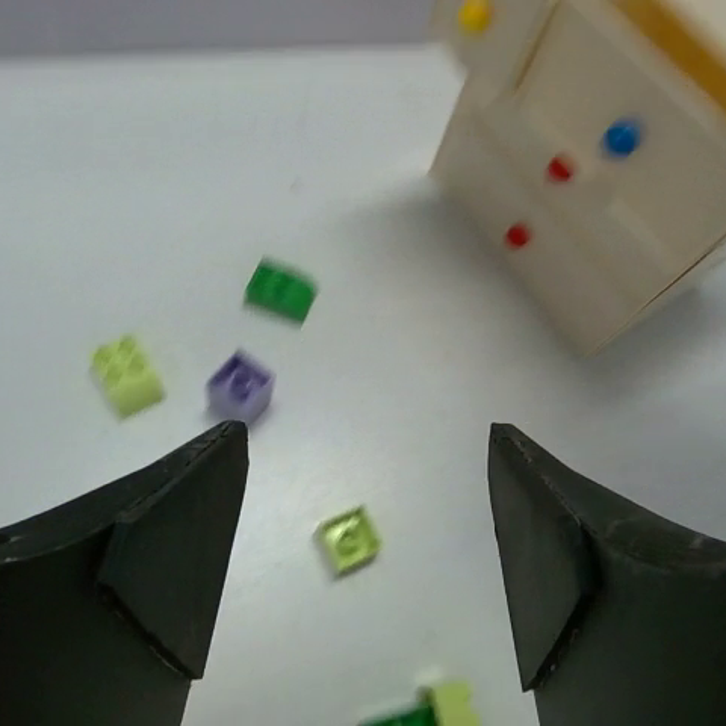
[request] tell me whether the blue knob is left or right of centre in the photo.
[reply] right
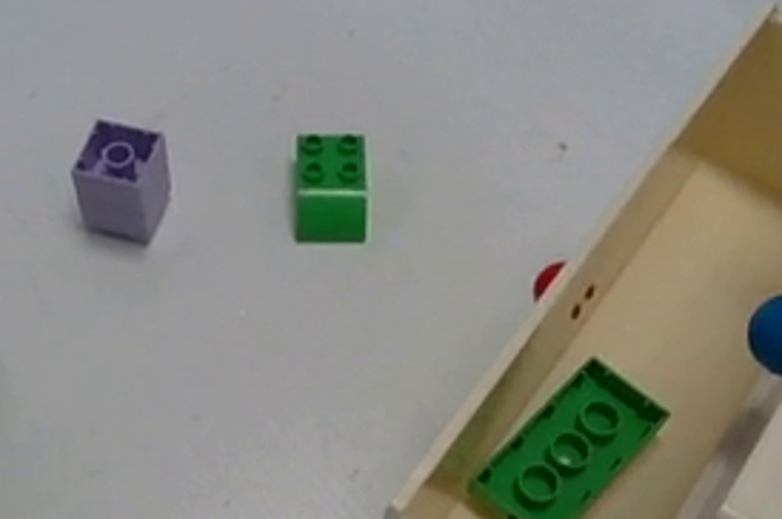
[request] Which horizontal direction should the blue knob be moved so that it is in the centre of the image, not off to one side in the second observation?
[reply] left
